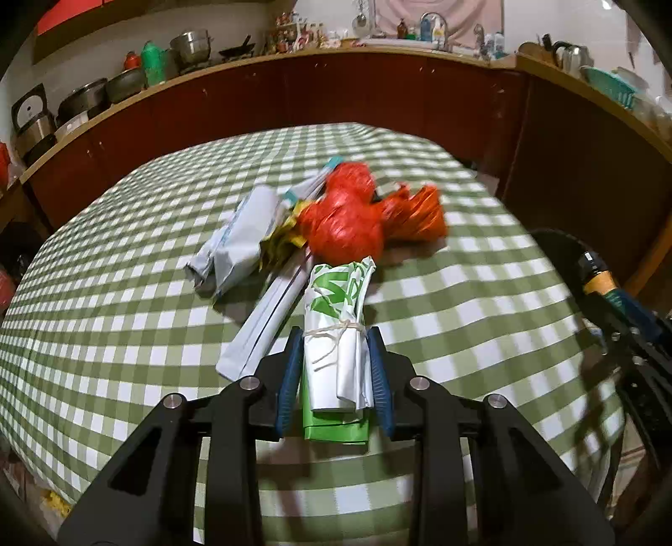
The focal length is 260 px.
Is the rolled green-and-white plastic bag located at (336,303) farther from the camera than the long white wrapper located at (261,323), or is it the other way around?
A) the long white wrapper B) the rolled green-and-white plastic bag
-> A
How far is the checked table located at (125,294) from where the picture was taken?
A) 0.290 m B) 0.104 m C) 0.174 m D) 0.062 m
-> C
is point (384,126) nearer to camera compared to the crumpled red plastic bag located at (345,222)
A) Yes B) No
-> B
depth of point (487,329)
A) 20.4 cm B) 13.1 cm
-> B
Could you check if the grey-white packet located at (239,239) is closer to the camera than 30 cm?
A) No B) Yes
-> B
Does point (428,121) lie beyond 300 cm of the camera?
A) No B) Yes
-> A
